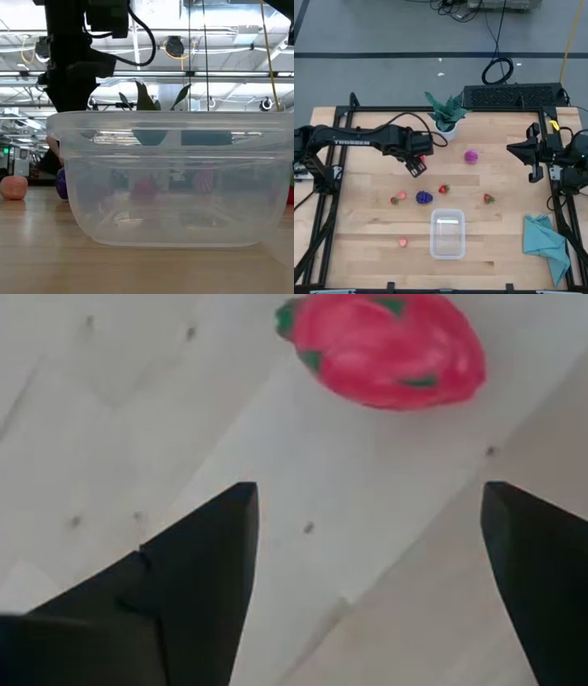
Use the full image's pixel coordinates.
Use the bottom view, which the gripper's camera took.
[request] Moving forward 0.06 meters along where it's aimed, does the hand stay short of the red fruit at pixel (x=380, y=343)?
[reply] Yes.
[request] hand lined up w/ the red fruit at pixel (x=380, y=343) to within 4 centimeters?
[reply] Yes.
